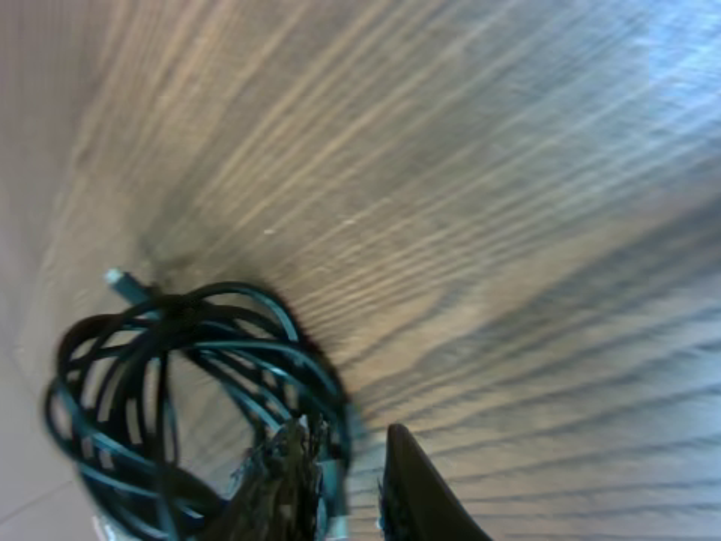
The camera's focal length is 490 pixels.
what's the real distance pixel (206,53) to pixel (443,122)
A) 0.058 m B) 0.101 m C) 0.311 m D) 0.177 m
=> B
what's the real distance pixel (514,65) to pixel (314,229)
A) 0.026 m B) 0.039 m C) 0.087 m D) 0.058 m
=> C
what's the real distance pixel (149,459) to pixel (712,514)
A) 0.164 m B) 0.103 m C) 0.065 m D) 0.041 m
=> A
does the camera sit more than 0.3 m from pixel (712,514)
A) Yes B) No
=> B
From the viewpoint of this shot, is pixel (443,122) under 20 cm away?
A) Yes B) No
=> A
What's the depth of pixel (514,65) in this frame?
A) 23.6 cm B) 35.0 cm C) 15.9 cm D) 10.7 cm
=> D
